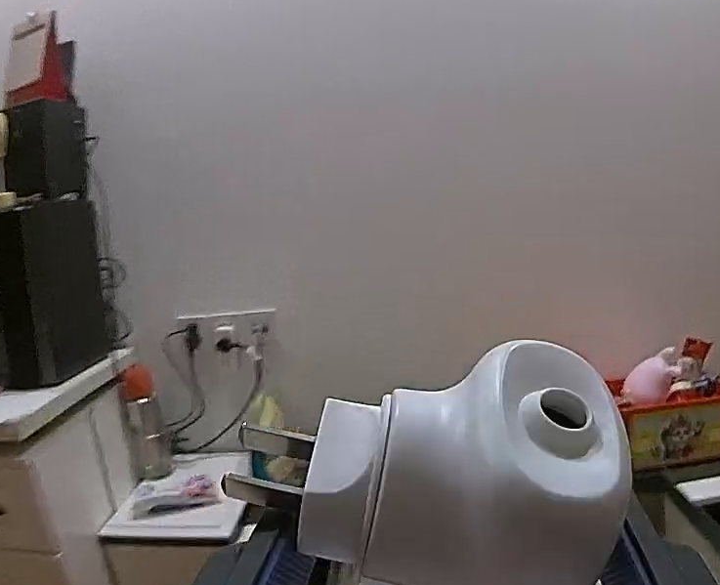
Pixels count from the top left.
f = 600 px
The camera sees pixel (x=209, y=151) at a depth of 1.3 metres.
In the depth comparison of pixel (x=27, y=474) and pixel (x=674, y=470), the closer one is pixel (x=27, y=474).
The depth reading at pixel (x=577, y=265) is 1.3 metres.
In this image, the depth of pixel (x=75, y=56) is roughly 1.2 metres.
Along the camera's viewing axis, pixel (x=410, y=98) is 1.3 metres out.
